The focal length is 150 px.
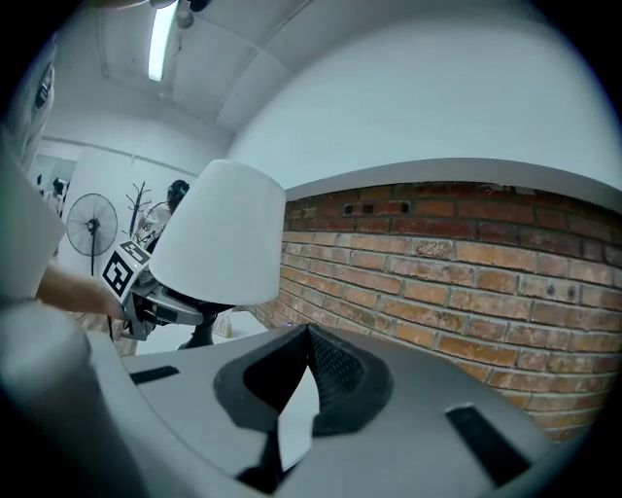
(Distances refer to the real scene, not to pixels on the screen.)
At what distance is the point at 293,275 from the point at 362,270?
32.6cm

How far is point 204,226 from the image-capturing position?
141mm

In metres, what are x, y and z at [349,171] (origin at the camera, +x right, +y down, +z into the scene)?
(0.107, -0.218, 0.372)

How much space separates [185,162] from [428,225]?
2915mm

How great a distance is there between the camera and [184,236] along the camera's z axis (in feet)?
0.442

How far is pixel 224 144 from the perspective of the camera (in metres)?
2.059

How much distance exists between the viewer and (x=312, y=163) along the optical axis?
1.572 ft

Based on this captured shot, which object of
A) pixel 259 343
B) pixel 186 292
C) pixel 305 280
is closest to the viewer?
pixel 259 343

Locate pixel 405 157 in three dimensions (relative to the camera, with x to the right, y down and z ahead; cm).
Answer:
(21.7, -21.3, 26.9)

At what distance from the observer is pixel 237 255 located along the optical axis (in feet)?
0.503

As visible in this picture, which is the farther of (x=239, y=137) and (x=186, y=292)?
(x=239, y=137)

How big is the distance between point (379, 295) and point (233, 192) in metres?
0.432

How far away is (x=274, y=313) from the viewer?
2.348 feet

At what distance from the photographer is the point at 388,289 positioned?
38.6cm

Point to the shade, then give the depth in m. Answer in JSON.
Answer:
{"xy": [219, 234], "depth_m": 0.146}

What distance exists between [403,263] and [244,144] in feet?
5.977

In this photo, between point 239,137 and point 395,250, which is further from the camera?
point 239,137

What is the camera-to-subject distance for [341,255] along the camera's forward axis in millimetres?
511
